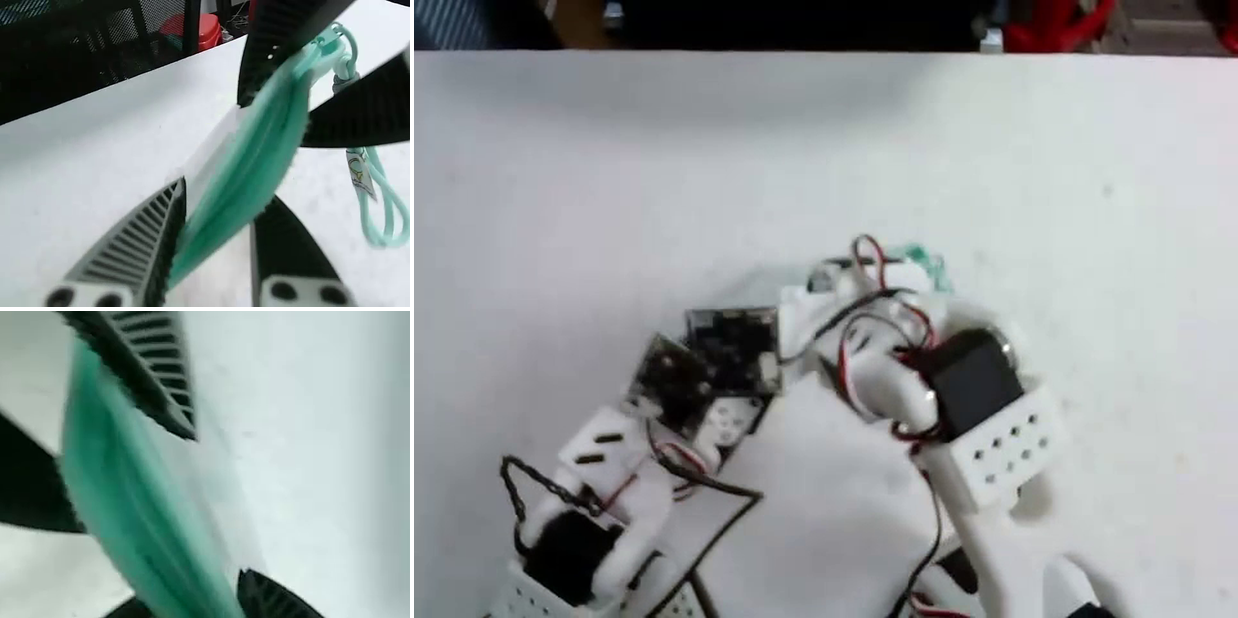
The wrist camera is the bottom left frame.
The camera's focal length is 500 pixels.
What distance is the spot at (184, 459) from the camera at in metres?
0.303 m
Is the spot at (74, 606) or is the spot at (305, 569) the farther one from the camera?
The spot at (305, 569)
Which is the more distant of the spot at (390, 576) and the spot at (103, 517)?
The spot at (390, 576)
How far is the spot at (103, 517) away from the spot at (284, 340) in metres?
0.251 m
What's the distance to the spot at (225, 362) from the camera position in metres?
0.312 m
